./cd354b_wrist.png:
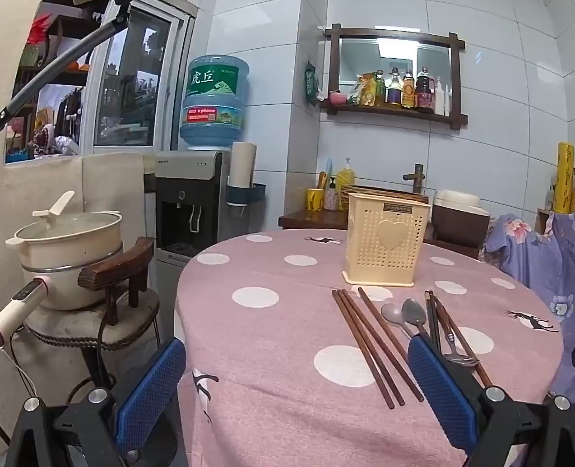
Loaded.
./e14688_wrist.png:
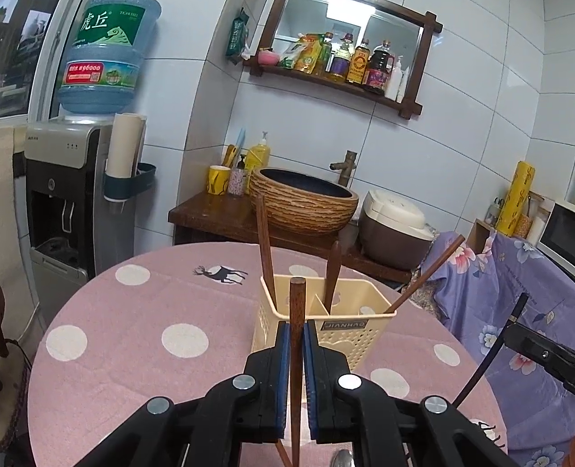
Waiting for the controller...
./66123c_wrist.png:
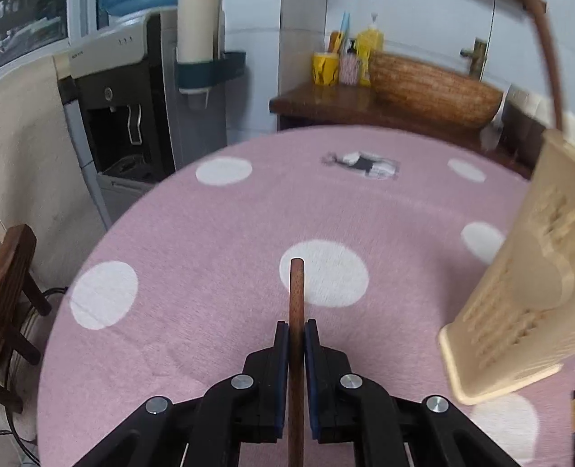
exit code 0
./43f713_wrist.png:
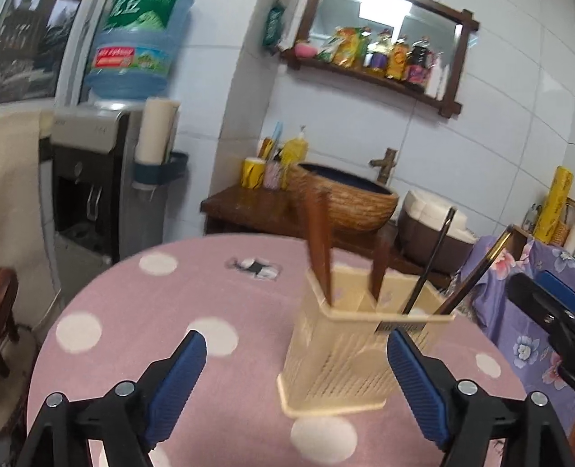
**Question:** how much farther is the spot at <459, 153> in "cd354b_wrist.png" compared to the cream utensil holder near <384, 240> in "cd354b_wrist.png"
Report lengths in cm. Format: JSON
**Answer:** {"result_cm": 72.8}

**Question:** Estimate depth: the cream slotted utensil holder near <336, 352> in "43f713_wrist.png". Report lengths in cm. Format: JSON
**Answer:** {"result_cm": 20.8}

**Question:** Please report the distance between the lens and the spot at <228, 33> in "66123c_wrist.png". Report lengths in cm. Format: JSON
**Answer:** {"result_cm": 58.6}

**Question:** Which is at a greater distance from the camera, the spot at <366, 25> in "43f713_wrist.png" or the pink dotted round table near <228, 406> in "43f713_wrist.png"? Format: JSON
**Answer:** {"result": "spot at <366, 25> in \"43f713_wrist.png\""}

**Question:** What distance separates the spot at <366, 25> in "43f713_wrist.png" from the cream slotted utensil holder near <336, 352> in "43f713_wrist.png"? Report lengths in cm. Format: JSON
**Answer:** {"result_cm": 122.0}

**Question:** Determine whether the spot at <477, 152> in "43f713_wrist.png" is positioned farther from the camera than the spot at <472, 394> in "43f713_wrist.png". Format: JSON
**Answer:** {"result": true}

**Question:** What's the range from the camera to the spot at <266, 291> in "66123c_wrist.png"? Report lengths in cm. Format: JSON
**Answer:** {"result_cm": 19.8}

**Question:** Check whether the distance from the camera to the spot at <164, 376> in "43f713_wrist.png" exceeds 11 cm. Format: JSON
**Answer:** {"result": false}

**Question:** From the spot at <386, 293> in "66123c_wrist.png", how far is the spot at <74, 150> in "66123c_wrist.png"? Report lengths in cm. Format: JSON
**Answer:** {"result_cm": 84.0}

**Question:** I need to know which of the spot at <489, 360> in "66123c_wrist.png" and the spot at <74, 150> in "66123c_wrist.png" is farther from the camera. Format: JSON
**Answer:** {"result": "spot at <74, 150> in \"66123c_wrist.png\""}

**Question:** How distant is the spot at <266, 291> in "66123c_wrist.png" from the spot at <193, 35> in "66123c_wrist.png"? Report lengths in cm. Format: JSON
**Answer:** {"result_cm": 51.3}

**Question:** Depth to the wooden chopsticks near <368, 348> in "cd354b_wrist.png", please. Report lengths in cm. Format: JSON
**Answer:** {"result_cm": 28.5}

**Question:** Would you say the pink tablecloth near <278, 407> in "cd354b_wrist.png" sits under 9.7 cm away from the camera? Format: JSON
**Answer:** {"result": false}

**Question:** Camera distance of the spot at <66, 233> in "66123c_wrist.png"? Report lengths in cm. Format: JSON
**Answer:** {"result_cm": 63.1}

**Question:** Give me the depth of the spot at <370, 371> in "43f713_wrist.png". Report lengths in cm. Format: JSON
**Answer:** {"result_cm": 23.1}

